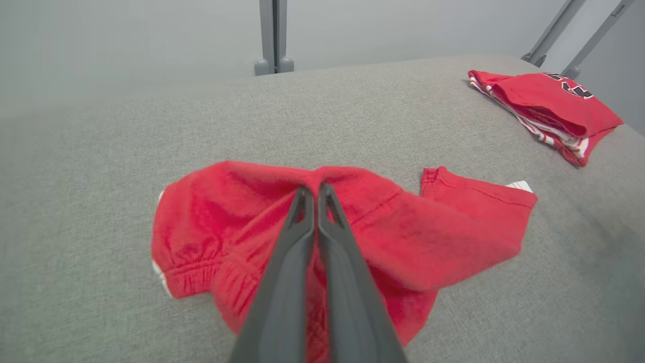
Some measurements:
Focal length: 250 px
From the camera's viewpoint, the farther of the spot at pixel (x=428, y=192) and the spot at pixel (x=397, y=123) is the spot at pixel (x=397, y=123).
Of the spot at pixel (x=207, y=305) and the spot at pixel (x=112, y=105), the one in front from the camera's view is the spot at pixel (x=207, y=305).
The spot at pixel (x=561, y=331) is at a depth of 19 cm.
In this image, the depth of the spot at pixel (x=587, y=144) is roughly 32 cm.
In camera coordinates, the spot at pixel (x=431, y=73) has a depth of 44 cm.
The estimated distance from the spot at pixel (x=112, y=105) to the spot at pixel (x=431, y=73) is 50 cm.
